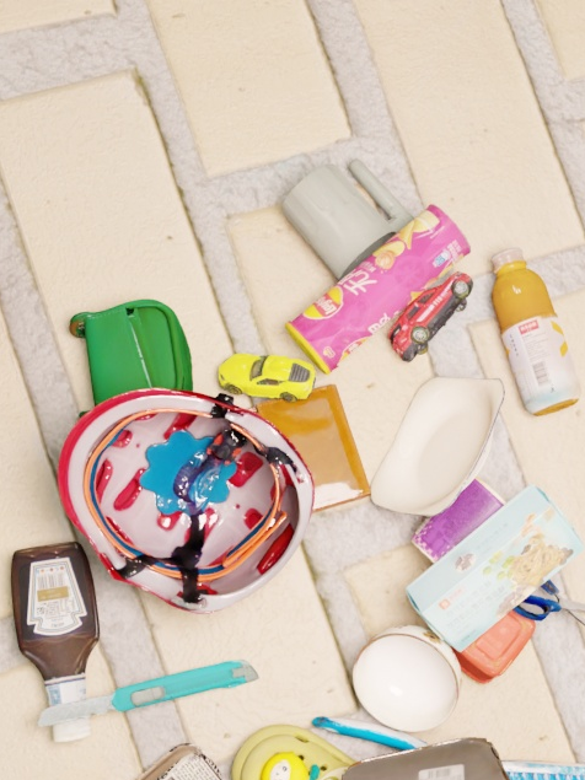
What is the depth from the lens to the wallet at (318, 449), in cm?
121.6
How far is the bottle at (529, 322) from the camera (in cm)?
127.5
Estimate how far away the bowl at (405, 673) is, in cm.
117.9
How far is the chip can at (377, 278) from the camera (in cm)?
122.7
